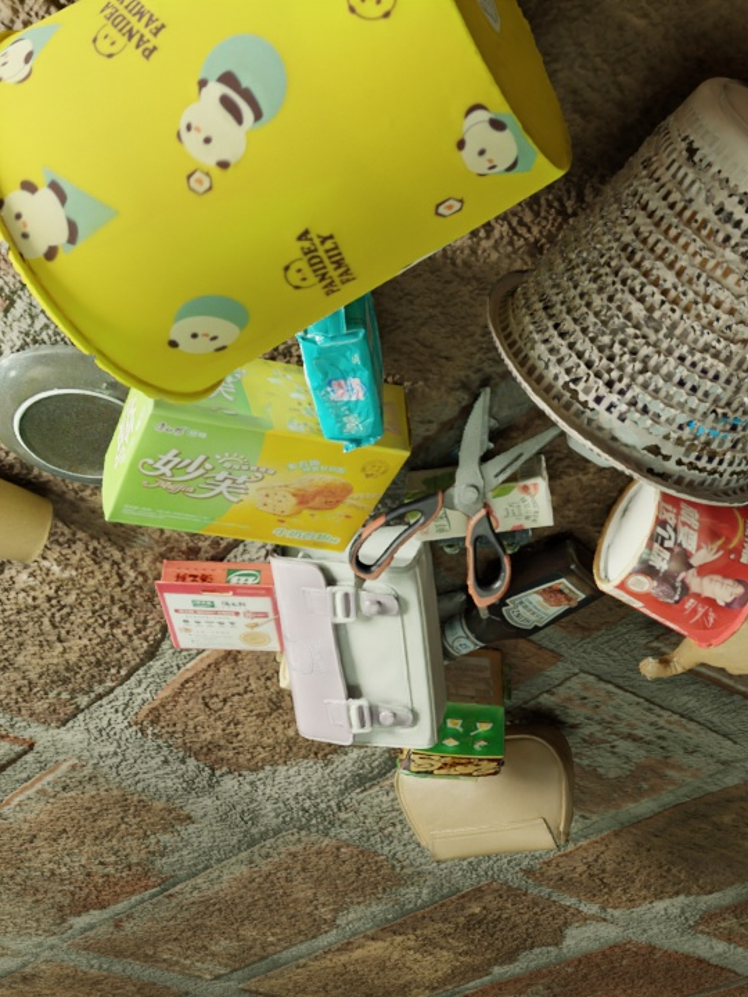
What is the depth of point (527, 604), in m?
1.188
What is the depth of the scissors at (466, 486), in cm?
105.3
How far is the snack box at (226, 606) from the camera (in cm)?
123.2
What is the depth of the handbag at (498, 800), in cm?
146.7
